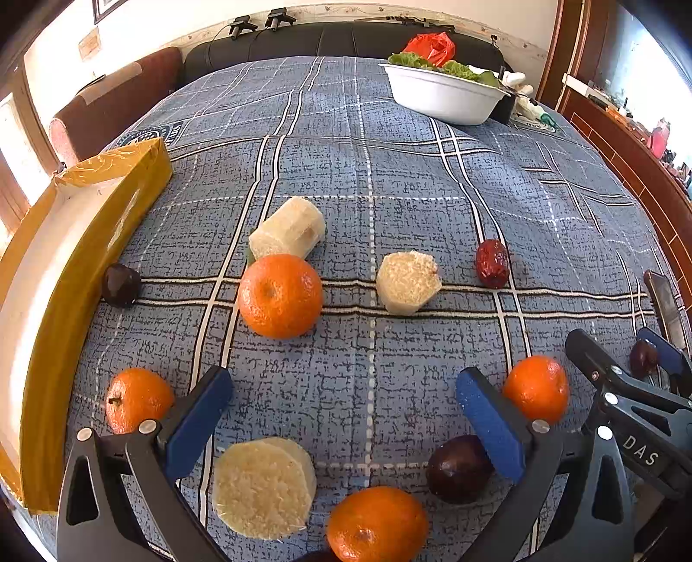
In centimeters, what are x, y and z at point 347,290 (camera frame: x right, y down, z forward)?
(0.1, 0.0, 13.5)

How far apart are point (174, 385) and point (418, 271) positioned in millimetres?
132

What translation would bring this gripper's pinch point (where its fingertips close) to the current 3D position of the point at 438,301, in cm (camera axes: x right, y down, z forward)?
(4.9, -2.9, 0.1)

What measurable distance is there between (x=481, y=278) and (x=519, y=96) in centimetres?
32.2

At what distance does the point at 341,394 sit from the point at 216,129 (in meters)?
0.306

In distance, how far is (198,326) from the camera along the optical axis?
0.123 metres

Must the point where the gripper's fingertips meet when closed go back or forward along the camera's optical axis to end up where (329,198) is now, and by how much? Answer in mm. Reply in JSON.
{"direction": "forward", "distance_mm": 42}

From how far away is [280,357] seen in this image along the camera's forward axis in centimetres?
11.7

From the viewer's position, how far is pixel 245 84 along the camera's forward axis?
35.5 centimetres

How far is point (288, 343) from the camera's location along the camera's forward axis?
120 mm

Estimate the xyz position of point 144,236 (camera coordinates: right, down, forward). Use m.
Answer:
(-0.153, -0.041, 0.157)

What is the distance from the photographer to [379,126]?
0.743 ft

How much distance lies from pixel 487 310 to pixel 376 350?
0.215 ft

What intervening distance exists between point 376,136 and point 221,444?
0.854ft

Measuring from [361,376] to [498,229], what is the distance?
132 millimetres

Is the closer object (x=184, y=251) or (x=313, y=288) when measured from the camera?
(x=313, y=288)

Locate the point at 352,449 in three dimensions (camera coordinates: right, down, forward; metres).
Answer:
(0.003, 0.065, 0.096)

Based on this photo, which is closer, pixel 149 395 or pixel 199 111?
pixel 149 395

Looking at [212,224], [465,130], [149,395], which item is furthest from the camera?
[465,130]

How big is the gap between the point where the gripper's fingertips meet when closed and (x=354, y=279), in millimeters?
42

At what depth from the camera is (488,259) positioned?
0.130 metres

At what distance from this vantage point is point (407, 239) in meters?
0.154

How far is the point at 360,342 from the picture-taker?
4.76 inches

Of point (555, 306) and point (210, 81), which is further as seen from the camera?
point (210, 81)

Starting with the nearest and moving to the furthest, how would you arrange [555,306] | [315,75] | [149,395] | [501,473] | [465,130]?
[501,473], [149,395], [555,306], [465,130], [315,75]

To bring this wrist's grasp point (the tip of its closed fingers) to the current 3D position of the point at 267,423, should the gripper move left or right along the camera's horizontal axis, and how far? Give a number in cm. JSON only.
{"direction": "left", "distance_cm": 3.3}

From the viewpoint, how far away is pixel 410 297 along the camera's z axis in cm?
11.7
